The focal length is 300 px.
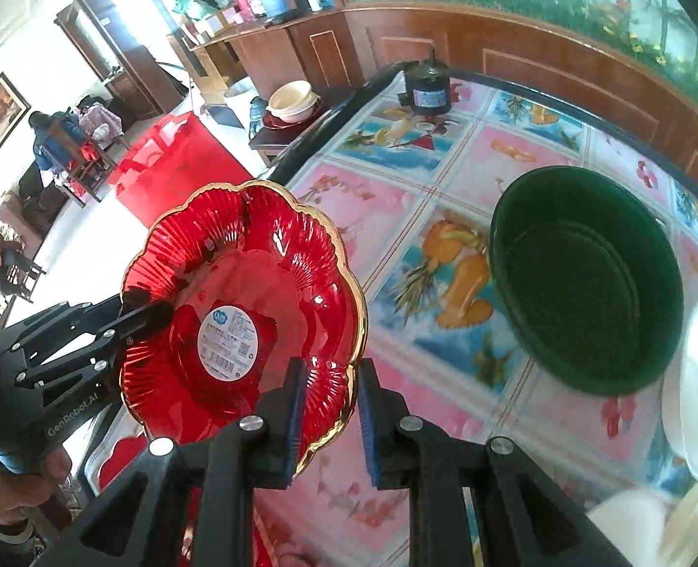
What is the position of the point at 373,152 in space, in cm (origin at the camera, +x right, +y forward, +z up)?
(2.9, 31.4, 14.6)

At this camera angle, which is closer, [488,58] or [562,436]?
[562,436]

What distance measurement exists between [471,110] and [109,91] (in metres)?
4.575

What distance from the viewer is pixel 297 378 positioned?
0.340ft

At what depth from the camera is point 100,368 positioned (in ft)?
0.336

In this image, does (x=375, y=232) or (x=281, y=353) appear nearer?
(x=281, y=353)

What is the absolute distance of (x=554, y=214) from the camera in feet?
0.679

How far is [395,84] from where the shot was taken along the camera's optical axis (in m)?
0.376

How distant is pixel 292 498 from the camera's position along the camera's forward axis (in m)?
0.180

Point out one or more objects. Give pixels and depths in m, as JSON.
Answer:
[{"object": "dark green bowl", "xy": [588, 280], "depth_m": 0.196}, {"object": "red plate", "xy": [236, 270], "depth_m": 0.171}]

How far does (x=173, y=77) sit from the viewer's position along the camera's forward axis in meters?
2.402

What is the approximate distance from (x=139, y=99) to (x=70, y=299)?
243.2 centimetres

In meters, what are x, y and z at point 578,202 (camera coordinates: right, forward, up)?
(0.192, 0.191, 0.068)

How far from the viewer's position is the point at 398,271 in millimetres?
243

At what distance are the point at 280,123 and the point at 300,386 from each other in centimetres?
90.6

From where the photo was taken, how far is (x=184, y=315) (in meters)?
0.169

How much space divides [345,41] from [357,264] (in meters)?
1.193

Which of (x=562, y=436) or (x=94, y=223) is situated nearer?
(x=562, y=436)
